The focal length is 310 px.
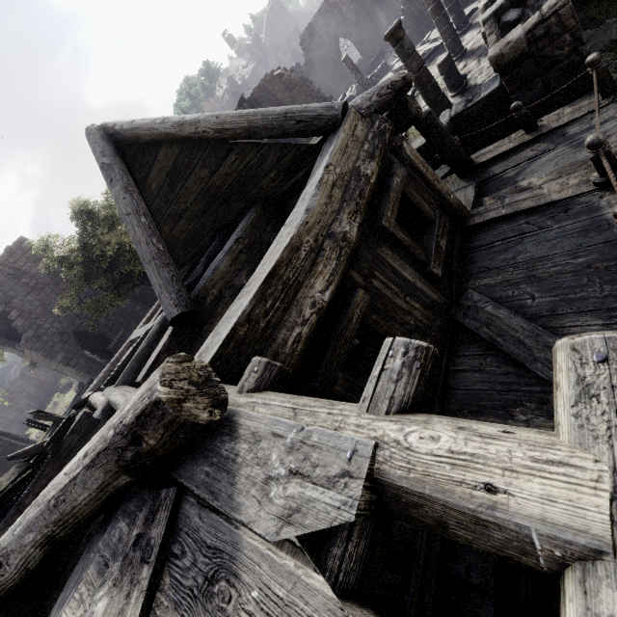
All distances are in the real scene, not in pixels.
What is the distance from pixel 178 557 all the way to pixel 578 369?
1898mm

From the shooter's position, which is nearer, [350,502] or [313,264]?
[350,502]

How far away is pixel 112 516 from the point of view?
2.06 metres

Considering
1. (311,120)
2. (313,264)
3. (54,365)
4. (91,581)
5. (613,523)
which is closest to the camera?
(613,523)

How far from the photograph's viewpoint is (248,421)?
5.72 feet

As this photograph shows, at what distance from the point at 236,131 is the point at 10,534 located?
5.52 meters

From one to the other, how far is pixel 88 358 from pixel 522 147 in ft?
81.2

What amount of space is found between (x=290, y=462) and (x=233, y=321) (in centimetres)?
158

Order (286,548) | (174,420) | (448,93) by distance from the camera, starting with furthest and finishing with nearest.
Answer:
(448,93)
(174,420)
(286,548)

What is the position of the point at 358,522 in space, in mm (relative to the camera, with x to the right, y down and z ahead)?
(197, 846, 1222)

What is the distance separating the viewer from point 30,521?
2189 millimetres

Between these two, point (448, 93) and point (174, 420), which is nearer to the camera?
point (174, 420)

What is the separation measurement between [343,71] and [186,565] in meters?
41.5

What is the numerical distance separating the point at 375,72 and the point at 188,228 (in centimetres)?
2450

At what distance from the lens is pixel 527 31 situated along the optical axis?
20.2 feet

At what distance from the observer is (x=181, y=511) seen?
1672 mm

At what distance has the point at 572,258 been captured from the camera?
4117 millimetres

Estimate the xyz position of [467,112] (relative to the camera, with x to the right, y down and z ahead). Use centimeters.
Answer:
(403, -499, 785)

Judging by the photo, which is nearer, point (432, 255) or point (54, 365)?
point (432, 255)

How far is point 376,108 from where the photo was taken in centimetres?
492

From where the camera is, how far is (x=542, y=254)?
4.47m

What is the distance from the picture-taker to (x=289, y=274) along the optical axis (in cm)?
318

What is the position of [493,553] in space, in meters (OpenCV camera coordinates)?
(0.60, 0.80, 1.01)
